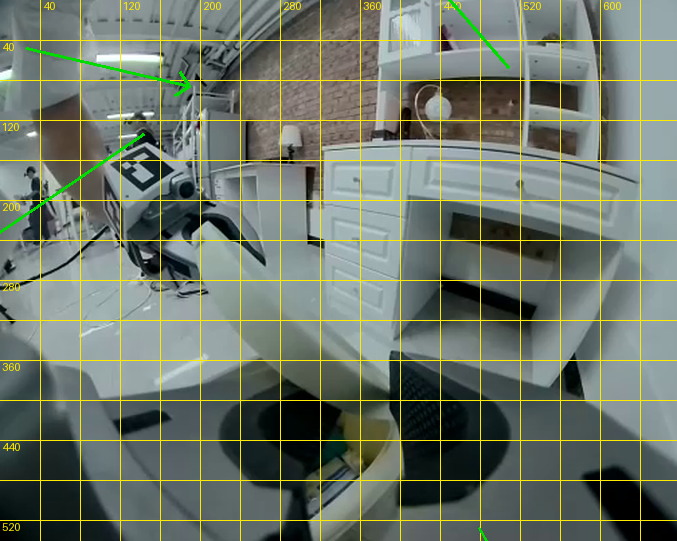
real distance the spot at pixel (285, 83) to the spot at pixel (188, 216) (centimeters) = 241.4
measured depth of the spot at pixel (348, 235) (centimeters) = 79.9
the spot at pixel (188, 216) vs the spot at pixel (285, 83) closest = spot at pixel (188, 216)
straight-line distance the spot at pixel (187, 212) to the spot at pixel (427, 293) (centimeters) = 108.6
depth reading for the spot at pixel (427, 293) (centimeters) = 104.4
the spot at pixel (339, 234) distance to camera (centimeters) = 83.7
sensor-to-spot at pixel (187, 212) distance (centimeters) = 20.2
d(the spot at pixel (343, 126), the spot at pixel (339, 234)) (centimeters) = 111.6
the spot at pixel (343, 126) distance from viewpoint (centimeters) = 138.1
